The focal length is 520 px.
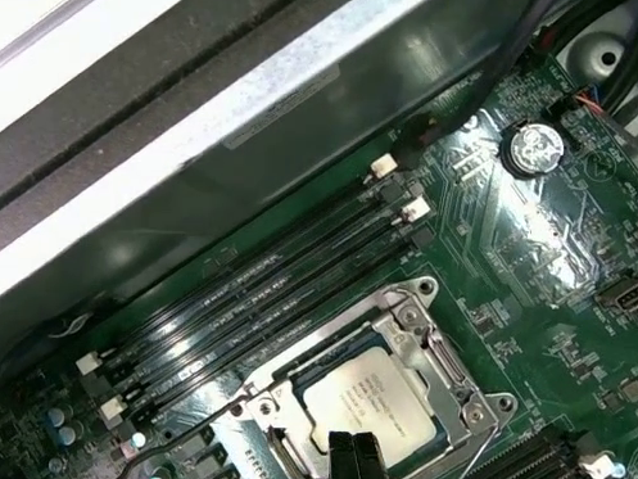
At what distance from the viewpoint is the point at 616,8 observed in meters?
0.226

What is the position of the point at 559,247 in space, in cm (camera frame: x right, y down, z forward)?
(9.5, 0.3, 21.0)

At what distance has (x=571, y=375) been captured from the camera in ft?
0.686

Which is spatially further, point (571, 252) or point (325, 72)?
point (571, 252)

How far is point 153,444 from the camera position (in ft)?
0.705

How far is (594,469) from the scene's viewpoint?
19.1 centimetres

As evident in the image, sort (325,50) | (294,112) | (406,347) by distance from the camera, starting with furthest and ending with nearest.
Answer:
(406,347) → (294,112) → (325,50)

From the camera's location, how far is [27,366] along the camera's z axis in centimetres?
20.9

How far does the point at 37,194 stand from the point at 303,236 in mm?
149

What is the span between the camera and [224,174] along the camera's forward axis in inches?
5.25

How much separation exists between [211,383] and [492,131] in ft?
0.507

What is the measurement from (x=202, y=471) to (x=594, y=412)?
0.515ft

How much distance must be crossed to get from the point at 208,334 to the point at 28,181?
0.154 m

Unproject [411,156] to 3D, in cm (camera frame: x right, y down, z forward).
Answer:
(3.4, -3.0, 18.9)

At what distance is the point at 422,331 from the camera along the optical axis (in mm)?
208

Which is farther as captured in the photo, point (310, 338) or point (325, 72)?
point (310, 338)

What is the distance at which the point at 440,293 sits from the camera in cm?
21.1
